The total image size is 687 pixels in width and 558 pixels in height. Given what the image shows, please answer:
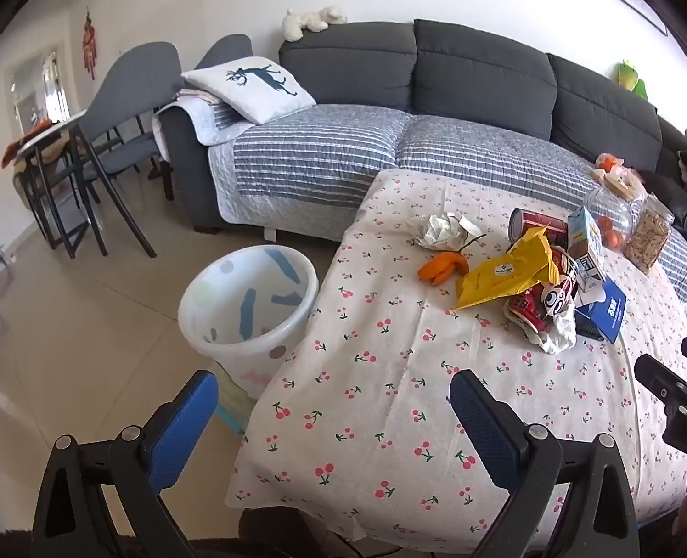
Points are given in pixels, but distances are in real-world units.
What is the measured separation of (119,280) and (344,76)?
114.6cm

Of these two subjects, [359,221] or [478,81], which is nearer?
[359,221]

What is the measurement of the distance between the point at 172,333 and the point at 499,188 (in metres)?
0.88

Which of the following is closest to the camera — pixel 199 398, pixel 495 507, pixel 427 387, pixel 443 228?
pixel 199 398

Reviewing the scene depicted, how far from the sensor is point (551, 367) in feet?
0.72

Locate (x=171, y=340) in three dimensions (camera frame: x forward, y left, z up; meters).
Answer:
(0.629, 0.452, -0.157)

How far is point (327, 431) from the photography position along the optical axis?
0.19 meters

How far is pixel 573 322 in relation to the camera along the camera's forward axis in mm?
217

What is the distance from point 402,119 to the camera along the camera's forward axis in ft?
2.76

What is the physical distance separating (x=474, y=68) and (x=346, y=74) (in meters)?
0.49

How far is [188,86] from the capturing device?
2.234ft

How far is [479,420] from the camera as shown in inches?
3.05

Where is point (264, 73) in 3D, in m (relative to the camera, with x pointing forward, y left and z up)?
(0.727, 0.255, 0.686)

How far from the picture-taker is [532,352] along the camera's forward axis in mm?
236

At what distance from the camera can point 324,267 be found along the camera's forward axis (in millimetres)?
816

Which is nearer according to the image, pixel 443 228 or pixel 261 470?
pixel 261 470

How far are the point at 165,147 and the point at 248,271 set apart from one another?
29.27 inches

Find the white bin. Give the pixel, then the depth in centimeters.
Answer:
(248, 304), 44.4 centimeters
